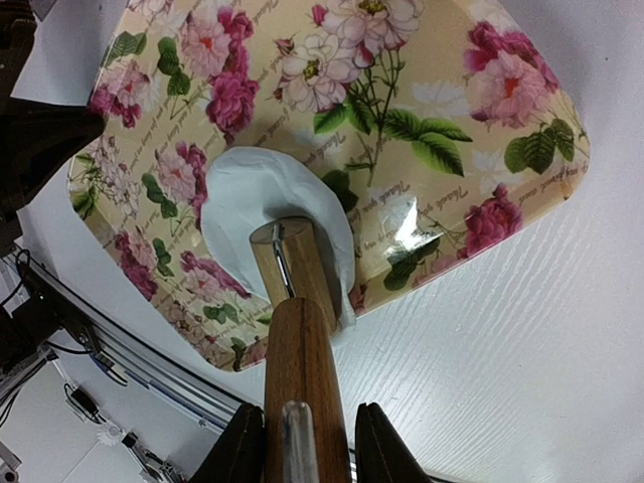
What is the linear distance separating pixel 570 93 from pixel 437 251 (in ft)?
0.31

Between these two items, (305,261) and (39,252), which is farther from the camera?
(39,252)

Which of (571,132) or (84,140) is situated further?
(84,140)

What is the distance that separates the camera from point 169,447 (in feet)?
1.75

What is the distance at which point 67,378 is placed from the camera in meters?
0.66

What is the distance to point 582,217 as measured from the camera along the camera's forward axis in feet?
0.41

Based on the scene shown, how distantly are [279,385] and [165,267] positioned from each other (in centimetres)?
18.7

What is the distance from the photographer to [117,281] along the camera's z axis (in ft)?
0.99

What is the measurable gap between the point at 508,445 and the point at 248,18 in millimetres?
332

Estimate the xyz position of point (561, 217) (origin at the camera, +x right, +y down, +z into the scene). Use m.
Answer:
(0.112, -0.011, 0.129)

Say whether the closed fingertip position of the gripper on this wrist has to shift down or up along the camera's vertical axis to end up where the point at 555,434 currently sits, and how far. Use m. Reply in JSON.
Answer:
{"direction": "down", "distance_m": 0.094}

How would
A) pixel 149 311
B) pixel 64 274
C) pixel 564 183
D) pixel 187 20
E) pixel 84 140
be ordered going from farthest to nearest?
1. pixel 64 274
2. pixel 149 311
3. pixel 84 140
4. pixel 187 20
5. pixel 564 183

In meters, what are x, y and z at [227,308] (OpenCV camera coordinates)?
(-0.062, 0.048, 0.242)

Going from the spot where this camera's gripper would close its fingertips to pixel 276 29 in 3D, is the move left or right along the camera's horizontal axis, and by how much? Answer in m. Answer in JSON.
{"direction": "left", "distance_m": 0.019}

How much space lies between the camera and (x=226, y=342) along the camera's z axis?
0.27 m

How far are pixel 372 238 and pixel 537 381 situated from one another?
5.65 inches

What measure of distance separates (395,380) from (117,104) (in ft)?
0.86

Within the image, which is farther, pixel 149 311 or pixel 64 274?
pixel 64 274

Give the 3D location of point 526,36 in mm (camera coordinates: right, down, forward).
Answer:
(81, -79, 100)

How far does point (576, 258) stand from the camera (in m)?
0.13

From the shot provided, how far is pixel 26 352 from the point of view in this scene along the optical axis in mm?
332

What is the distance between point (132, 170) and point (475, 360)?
255mm

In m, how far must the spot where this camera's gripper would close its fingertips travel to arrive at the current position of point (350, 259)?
0.08

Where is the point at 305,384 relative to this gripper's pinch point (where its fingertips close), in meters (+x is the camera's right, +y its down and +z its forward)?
(-0.005, -0.010, 0.000)

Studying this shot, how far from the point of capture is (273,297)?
16.0cm

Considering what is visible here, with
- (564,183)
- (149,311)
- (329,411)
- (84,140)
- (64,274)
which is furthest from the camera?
(64,274)

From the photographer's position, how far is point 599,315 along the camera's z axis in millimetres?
140
